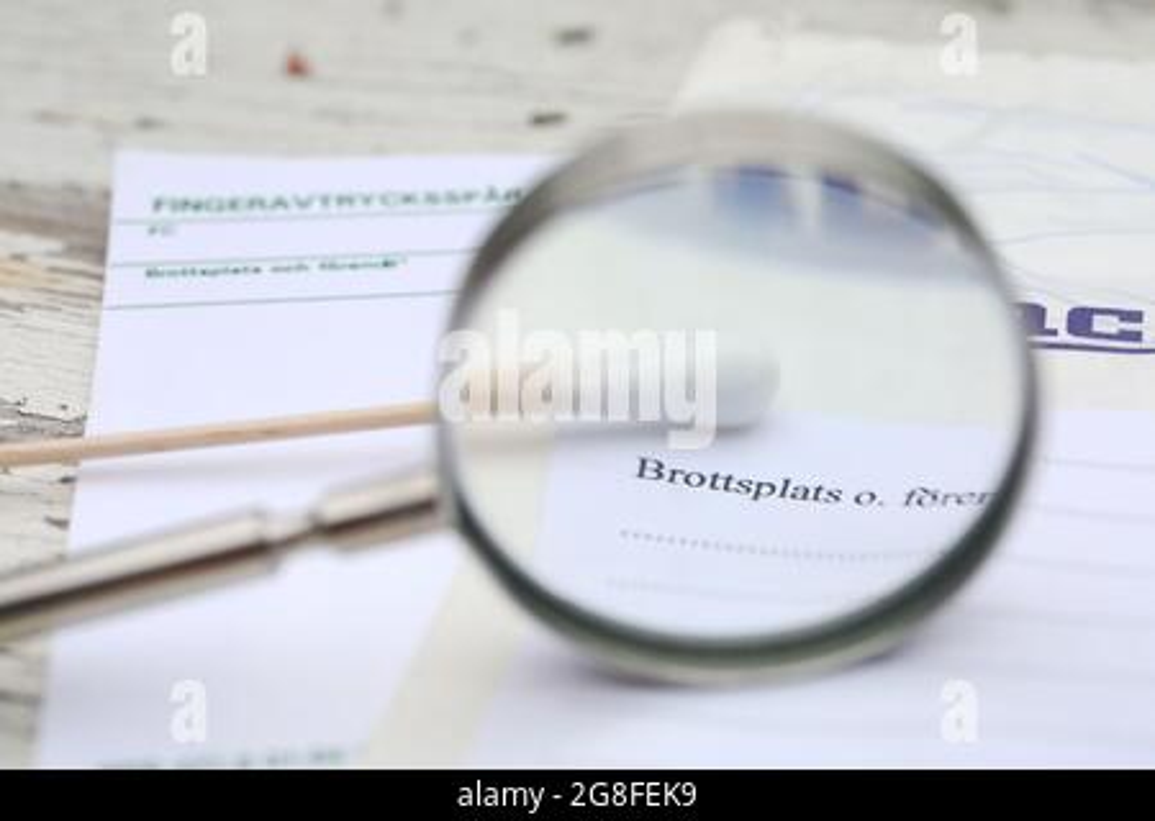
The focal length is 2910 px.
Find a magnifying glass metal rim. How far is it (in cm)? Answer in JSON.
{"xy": [735, 152], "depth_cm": 35.7}
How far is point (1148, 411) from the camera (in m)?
0.430
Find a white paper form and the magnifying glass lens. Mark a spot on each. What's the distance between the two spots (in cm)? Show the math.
White paper form: at (265, 350), depth ~ 44.8 cm
Magnifying glass lens: at (735, 406), depth ~ 40.8 cm
Difference in the image plane ~ 7.1 cm
Depth difference = 44.8 - 40.8 = 4.0 cm
Straight-line distance = sqrt(difference in the image plane**2 + depth difference**2) = sqrt(7.1**2 + 4.0**2) = 8.1 cm
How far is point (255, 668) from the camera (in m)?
0.395
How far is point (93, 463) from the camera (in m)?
0.428
